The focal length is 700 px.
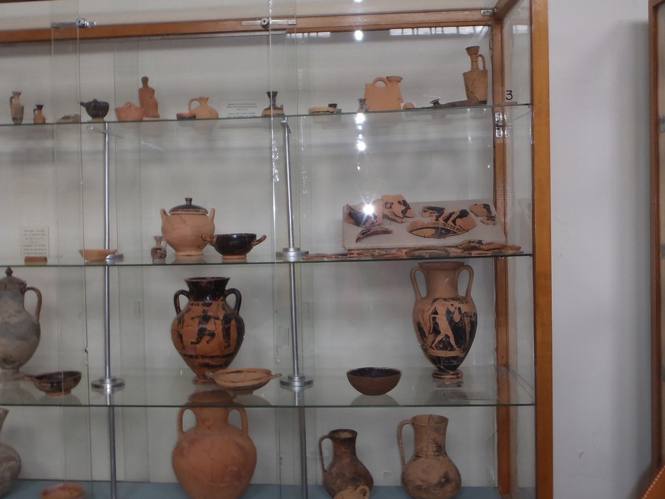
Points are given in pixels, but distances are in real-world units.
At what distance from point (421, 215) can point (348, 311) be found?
362mm

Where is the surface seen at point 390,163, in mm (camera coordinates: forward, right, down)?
(1995, 162, -245)

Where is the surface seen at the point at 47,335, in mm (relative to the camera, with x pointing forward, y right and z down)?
(2085, -867, 261)

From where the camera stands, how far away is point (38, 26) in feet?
6.62

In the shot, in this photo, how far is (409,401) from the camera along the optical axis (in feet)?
6.17

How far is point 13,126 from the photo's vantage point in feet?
6.68

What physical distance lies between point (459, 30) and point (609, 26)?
0.48 meters

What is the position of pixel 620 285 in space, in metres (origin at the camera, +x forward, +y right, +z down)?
(2.12, 0.84, 0.10)

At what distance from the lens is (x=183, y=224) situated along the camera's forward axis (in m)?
1.93

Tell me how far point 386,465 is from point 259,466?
39 centimetres

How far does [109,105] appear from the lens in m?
1.98

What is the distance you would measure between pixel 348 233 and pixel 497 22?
696 millimetres

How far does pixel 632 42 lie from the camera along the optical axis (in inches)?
82.3

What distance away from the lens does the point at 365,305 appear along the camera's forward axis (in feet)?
6.77

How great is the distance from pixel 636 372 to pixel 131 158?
63.7 inches

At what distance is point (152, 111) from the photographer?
1.98 m

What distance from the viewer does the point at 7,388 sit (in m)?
1.99

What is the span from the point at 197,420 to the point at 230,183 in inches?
27.0
